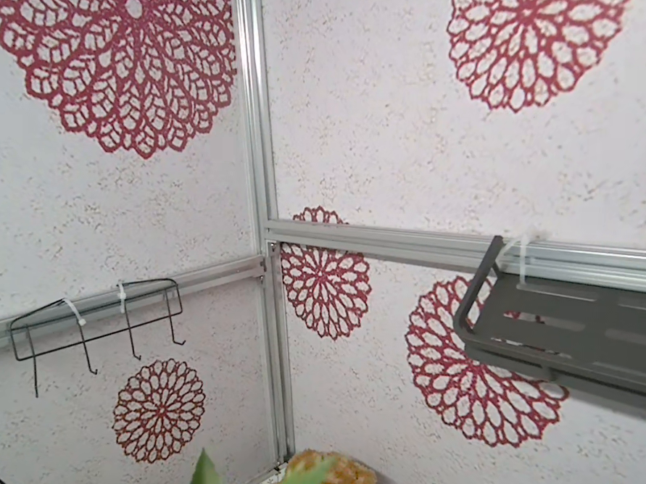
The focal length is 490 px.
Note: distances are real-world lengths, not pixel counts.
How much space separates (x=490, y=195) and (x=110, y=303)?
1.703 ft

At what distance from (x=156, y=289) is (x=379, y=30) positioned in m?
0.453

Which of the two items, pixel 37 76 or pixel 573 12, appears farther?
pixel 37 76

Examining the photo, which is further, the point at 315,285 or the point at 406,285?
the point at 315,285

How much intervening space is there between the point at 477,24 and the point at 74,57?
497 mm

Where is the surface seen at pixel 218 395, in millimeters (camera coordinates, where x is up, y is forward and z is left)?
(-264, 850, 194)

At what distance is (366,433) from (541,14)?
0.581 metres

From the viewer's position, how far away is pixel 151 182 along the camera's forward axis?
731 mm

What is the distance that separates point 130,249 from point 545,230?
1.795ft

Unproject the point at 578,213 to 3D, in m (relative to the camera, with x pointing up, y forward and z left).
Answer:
(0.021, 0.537, -0.248)

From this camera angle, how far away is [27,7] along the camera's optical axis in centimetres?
60.0

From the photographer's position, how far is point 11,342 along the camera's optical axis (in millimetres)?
593

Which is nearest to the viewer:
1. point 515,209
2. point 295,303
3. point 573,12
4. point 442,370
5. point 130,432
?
point 573,12

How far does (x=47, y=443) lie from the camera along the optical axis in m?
0.639

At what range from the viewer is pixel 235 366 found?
2.873 ft

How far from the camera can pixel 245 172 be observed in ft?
2.800

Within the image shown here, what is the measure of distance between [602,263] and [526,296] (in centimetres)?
7.1

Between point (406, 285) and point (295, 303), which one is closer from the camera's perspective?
point (406, 285)

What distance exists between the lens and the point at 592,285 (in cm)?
51.0

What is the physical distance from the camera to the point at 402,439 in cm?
75.0

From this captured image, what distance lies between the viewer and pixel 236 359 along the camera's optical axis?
0.874m

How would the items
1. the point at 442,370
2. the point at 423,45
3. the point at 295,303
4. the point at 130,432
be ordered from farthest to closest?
1. the point at 295,303
2. the point at 130,432
3. the point at 442,370
4. the point at 423,45

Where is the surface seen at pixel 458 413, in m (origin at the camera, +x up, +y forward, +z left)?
(-0.221, 0.675, -0.180)
